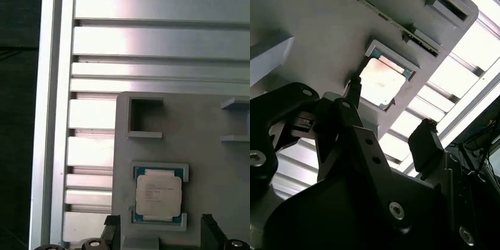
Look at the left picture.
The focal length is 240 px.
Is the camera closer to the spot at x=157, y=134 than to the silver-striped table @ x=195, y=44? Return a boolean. True
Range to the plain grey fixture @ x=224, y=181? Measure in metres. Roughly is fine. About 0.23 m
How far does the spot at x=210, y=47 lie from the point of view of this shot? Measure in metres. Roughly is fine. About 0.25 m
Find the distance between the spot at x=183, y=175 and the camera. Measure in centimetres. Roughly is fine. About 22 cm
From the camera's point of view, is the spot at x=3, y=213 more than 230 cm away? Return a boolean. False
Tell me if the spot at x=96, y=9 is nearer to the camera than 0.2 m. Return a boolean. False
